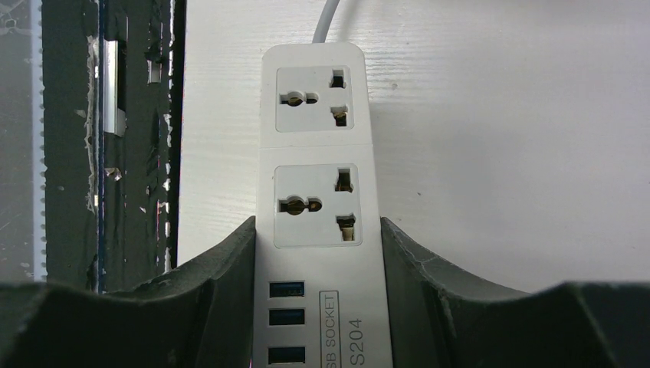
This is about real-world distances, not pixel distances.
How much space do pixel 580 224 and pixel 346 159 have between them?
15.7 cm

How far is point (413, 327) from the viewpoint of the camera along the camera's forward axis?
0.09m

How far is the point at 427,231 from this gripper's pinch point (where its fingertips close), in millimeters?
93

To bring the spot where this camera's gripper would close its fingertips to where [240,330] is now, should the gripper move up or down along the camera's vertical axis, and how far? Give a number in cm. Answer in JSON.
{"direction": "down", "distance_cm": 2.9}

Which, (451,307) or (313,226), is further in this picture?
(313,226)

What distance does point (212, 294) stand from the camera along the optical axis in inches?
3.09

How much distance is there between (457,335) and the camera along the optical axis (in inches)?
2.38

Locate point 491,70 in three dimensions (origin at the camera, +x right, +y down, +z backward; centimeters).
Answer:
(10.1, -6.9, -19.8)

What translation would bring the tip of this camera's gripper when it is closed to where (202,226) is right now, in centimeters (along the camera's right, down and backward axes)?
(-8.8, 1.4, -9.5)

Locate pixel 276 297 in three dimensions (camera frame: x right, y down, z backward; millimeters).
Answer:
(-17, 40, -118)

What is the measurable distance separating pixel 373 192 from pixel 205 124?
6.20 inches

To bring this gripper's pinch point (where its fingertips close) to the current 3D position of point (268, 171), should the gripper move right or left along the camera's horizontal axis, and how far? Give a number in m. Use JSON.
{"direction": "left", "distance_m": 0.021}

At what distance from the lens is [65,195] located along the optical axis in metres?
0.26

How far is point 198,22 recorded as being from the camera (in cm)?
23.6

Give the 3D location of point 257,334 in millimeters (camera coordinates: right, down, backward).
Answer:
(-23, 52, -115)

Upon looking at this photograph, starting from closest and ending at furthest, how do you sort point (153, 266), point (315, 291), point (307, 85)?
point (315, 291), point (307, 85), point (153, 266)

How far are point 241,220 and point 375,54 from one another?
0.15 metres

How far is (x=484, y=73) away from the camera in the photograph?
19.9 cm

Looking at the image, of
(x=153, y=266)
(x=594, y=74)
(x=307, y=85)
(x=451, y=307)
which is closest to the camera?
(x=451, y=307)

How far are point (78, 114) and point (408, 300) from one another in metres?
0.28

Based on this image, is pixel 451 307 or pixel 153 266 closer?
pixel 451 307

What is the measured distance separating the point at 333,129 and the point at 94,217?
0.739ft

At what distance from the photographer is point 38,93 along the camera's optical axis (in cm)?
26.4

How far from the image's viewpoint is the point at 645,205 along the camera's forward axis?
0.612 feet

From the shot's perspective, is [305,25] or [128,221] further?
[128,221]

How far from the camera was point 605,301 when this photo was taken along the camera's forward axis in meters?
0.03

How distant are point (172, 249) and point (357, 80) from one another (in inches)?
7.55
